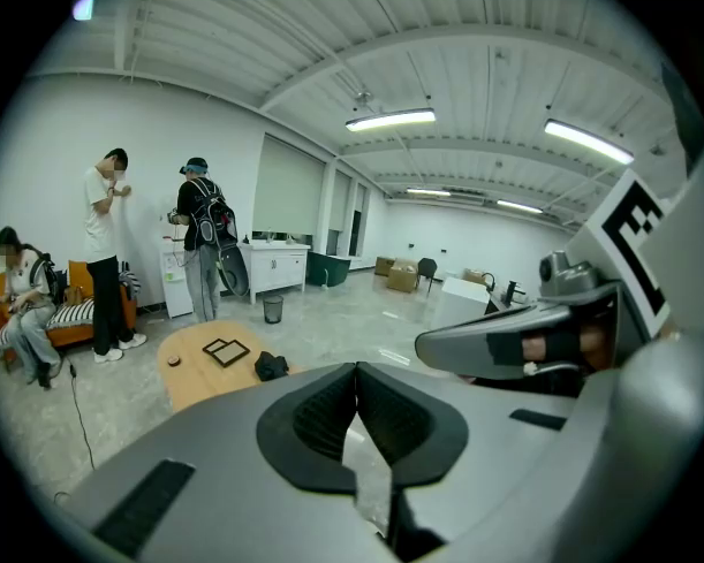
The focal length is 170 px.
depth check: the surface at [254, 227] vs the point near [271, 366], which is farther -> The surface at [254, 227].
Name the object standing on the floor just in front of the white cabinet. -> It is a dark wastebasket.
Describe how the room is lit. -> The room is lit by bright tube-style lights on the ceiling.
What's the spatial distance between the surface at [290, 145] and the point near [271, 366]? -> 3.3m.
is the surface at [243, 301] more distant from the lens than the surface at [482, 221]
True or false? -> False.
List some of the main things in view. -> People, wooden table, white cabinet, wastebasket, cardboard boxes, gripper
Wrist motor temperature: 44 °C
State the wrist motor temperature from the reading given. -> The wrist motor temperature is 44 °C.
